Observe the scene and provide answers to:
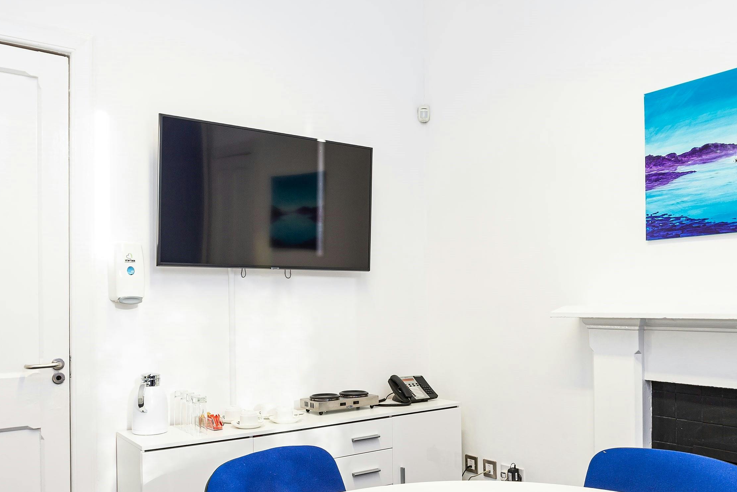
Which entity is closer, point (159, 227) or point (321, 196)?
point (159, 227)

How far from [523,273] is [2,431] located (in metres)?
2.52

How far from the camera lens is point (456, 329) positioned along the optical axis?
3.70 metres

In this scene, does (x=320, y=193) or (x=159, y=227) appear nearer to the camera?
(x=159, y=227)

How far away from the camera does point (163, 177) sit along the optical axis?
2.91 m

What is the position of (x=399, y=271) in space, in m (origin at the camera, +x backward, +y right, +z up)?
(-3.84, 0.18, -0.17)

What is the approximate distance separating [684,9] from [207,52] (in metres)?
2.15

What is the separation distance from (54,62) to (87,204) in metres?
0.60

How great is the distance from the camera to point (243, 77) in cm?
335

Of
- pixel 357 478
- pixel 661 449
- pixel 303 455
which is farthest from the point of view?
pixel 357 478

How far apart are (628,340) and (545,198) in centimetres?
87

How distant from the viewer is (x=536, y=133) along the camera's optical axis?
3362mm

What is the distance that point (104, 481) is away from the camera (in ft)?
8.90

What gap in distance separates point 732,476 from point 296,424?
5.96ft

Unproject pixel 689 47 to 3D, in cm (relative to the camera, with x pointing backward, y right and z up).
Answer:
(-278, 133, 81)

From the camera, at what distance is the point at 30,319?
263cm

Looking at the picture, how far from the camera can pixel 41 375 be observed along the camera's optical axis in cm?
263

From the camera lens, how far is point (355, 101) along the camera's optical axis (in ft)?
12.4

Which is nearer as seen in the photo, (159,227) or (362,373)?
(159,227)

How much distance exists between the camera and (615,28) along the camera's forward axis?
3.06 m

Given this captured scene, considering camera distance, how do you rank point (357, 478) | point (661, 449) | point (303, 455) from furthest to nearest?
point (357, 478)
point (661, 449)
point (303, 455)

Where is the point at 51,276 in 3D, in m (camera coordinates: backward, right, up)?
(-2.69, -1.34, -0.14)

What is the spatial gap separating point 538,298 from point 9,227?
8.03 feet
